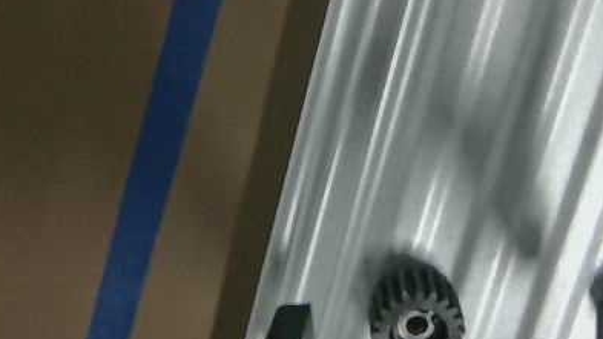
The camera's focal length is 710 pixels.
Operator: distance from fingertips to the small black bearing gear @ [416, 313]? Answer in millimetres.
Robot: 10
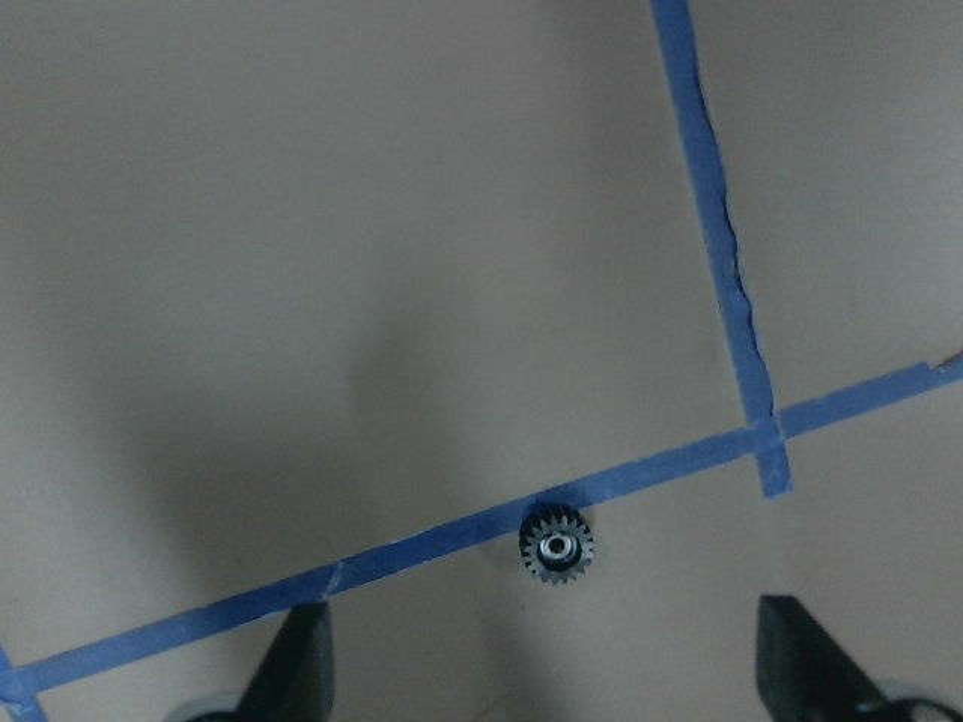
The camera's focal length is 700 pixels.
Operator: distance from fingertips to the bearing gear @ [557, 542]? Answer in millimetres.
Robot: 51
